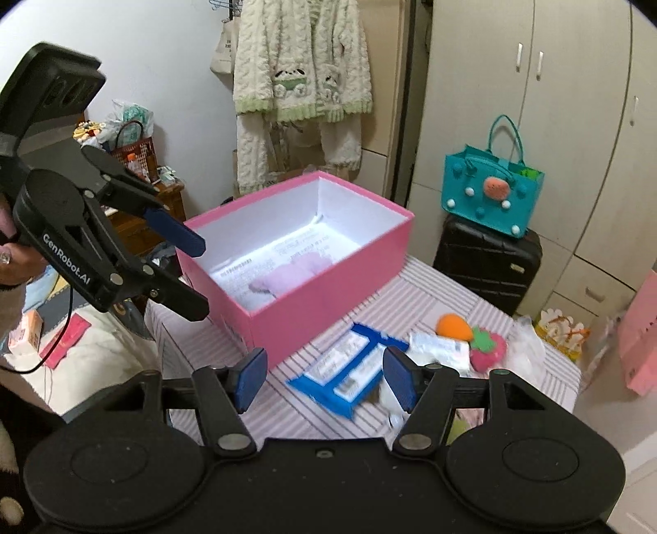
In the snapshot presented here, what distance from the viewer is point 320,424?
0.307 metres

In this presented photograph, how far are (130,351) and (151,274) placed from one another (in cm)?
72.6

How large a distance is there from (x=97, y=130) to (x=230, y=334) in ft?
3.697

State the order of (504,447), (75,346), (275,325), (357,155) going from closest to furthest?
(504,447) < (275,325) < (75,346) < (357,155)

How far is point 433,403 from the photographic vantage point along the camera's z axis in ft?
0.247

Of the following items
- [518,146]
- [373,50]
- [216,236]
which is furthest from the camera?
[373,50]

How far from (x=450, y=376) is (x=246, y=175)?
1.133m

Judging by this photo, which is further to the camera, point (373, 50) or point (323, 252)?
point (373, 50)

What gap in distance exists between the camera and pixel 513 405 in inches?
2.90

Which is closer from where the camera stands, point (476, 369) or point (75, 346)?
point (476, 369)

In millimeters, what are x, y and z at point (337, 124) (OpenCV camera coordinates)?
(60, -690, 1196)

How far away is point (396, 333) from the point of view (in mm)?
404

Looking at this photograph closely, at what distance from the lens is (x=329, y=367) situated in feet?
1.103

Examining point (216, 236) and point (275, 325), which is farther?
point (216, 236)

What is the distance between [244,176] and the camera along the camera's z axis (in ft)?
3.569

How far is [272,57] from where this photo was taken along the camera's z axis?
2.593ft

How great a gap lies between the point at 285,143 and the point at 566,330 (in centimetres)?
161.4

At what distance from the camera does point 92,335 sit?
63.7cm

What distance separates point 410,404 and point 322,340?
0.297 meters

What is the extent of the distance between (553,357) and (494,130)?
0.811 m

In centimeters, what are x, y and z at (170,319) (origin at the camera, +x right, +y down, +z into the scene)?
(-22.1, 5.0, 40.3)

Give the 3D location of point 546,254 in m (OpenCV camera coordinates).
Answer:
(0.839, -0.114, 0.929)

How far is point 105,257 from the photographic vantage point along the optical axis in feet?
0.393
